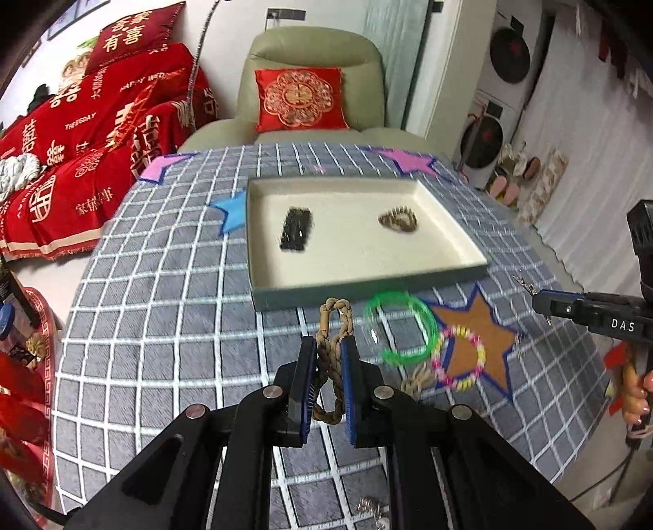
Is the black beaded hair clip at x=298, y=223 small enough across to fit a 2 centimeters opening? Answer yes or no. No
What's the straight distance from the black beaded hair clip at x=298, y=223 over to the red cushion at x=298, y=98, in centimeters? I'd say 93.2 centimeters.
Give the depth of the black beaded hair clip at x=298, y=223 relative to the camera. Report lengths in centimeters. Roughly 30.6 centimeters from the viewpoint.
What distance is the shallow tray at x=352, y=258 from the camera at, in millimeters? Roughly 288 millimeters.
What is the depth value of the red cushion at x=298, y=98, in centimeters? I'd say 88.9 centimeters.
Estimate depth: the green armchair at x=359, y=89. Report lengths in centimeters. It's roughly 101.4 centimeters from the lens.
